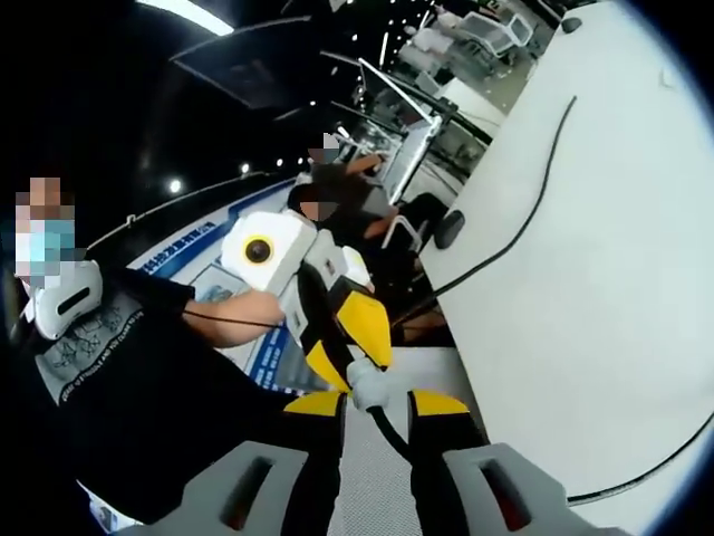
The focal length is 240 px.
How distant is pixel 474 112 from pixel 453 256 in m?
1.759

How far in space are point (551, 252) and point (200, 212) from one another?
2.948 meters

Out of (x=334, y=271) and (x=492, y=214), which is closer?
(x=334, y=271)

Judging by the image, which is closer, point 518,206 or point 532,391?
point 532,391

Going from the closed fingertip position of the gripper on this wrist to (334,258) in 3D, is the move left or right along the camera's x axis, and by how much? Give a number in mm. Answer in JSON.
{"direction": "left", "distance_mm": 28}

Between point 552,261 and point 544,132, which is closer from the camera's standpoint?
point 552,261

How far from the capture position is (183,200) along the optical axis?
6.623 ft

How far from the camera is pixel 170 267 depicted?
4.609ft

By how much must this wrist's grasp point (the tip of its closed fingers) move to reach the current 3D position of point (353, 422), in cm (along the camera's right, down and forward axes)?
(-2.4, 14.7, 16.8)

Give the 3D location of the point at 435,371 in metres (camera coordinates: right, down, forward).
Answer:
(0.115, 0.159, 0.366)

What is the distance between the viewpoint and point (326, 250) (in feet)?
0.599

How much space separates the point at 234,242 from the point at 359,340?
12.1 cm

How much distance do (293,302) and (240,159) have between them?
3.673 m

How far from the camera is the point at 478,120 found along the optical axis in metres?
1.428

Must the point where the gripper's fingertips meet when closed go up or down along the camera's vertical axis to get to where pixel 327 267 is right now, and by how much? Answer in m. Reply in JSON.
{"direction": "up", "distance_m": 0.069}

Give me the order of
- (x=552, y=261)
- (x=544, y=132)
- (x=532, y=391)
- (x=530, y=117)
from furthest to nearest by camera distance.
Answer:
(x=530, y=117), (x=544, y=132), (x=552, y=261), (x=532, y=391)

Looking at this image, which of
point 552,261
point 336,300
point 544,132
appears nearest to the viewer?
point 336,300

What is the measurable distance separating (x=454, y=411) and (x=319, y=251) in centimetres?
15.1

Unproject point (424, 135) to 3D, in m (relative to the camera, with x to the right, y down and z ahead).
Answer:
(0.139, -0.345, 0.489)

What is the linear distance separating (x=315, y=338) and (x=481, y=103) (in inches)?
85.38

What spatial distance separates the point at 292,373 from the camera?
4.355ft

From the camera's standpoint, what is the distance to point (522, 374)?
0.671 ft

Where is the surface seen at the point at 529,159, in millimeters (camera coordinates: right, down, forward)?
(299, -218, 319)

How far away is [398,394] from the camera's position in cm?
33.5

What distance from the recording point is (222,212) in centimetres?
235.5

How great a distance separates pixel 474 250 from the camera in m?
0.396

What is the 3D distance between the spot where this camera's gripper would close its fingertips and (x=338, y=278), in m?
0.073
